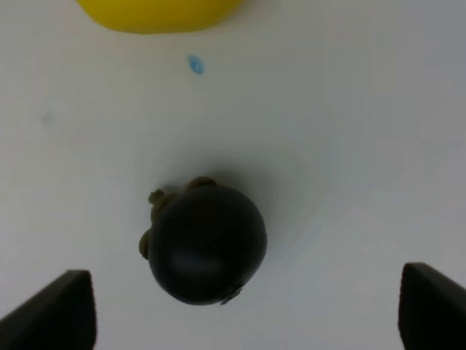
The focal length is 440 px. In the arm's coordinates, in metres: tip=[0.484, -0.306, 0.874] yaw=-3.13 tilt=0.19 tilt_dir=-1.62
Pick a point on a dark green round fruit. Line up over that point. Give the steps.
Dark green round fruit: pixel (207, 244)
Going straight down, the gripper lands at: (239, 194)
Error right in the image ≈ -0.016 m
Error up in the image ≈ -0.020 m
Image right, in the arm's axes = (cos(yaw), sin(yaw)) = (cos(-3.13), sin(-3.13)) = (-1.000, -0.012)
Image up, in the arm's axes = (-sin(yaw), cos(yaw)) = (0.012, -1.000)
Move = error right × image right + error up × image up = -0.016 × (-1.000, -0.012) + (-0.020) × (0.012, -1.000) = (0.016, 0.020) m
Target = tip + move = (0.484, -0.306) + (0.016, 0.020) = (0.500, -0.286) m
Distance to move = √(0.016² + 0.020²) = 0.026 m
Already lined up (within 0.02 m)? 0.026 ≥ 0.02, so no
